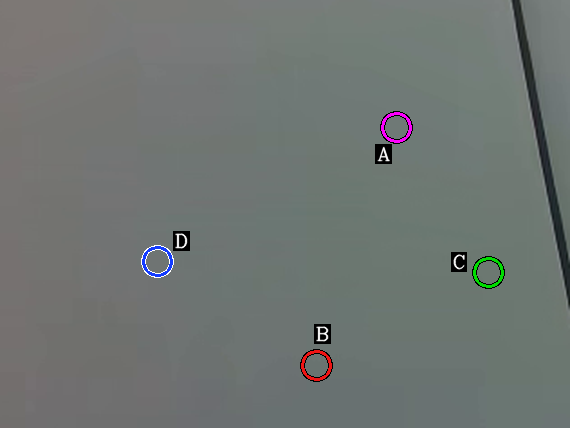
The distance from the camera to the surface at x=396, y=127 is 51.6 cm.
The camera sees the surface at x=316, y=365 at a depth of 47.8 cm.
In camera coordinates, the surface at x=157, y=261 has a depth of 50.4 cm.
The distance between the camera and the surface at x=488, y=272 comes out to 48.9 cm.
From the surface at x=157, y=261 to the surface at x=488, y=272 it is 15.0 cm.
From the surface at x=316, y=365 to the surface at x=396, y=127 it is 12.0 cm.
